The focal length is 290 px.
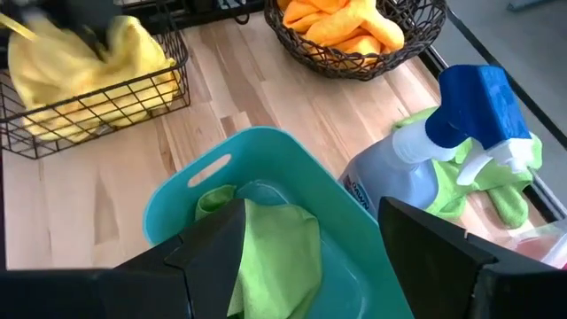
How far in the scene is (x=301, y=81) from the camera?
522 millimetres

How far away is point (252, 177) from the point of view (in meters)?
0.415

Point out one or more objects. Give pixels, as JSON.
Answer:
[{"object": "lime green towel", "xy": [270, 257]}]

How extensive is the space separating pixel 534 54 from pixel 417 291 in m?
2.454

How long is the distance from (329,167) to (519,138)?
29.7cm

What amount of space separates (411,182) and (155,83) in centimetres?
34.6

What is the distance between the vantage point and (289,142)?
34.1cm

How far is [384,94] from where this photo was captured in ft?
1.719

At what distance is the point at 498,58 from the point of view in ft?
5.909

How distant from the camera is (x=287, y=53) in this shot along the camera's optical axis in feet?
1.798

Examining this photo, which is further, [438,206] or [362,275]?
[438,206]

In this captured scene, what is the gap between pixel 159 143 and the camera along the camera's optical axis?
449 millimetres

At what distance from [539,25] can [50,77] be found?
269.9 cm

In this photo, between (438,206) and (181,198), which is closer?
(181,198)

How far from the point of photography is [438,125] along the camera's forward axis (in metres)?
0.223

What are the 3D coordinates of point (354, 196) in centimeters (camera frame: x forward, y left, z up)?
(33.9, -7.8, -4.2)

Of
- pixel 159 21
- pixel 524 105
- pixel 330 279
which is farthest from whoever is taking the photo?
pixel 524 105

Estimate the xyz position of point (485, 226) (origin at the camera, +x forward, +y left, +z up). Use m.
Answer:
(0.434, -0.300, -0.099)
